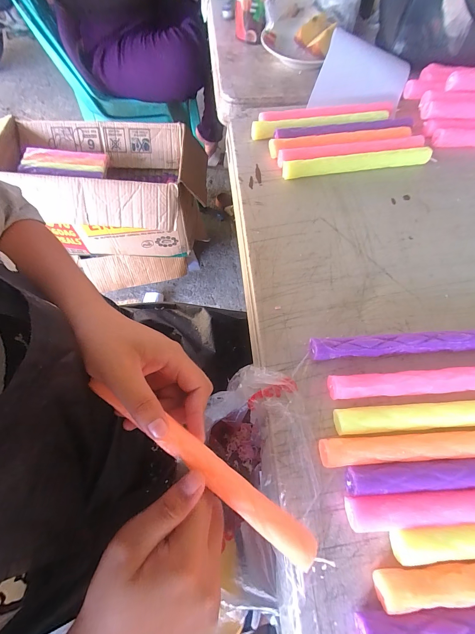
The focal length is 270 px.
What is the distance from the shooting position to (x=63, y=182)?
0.628 meters

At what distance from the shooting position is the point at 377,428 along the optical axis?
224mm

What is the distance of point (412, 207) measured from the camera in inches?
13.38

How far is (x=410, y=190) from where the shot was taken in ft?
1.144

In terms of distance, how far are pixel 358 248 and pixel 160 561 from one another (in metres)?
0.336

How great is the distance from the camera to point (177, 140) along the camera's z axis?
2.416 ft

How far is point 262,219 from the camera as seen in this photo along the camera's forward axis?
1.102ft

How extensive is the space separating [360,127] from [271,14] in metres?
0.283

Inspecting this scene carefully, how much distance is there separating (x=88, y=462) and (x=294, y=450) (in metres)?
0.175

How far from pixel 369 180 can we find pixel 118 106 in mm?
893

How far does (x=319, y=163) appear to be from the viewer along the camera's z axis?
13.82 inches

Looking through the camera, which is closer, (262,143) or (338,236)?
(338,236)

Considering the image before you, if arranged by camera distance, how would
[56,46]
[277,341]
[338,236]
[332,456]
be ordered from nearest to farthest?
[332,456]
[277,341]
[338,236]
[56,46]

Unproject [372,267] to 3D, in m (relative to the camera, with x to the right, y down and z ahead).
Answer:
(0.156, -0.057, 0.307)

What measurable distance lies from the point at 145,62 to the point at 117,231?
47.2 cm

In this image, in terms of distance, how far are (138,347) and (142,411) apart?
4.6 centimetres

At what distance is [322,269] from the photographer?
0.307 m

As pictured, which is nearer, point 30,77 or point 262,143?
point 262,143

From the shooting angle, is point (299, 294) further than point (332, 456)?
Yes

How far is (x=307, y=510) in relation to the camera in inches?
8.53

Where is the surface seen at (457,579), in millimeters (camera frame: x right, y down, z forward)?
(151, 180, 183)

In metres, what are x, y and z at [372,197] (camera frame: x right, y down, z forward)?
(0.173, -0.154, 0.343)

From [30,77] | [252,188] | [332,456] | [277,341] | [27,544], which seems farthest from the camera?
[30,77]
